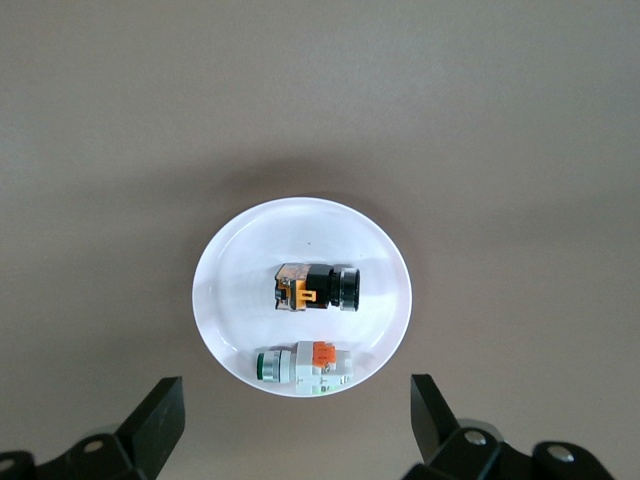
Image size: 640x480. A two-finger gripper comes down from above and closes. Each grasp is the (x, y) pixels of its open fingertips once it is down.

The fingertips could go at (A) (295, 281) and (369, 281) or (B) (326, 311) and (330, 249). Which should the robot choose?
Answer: B

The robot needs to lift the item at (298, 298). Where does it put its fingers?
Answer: [[270, 260], [361, 300]]

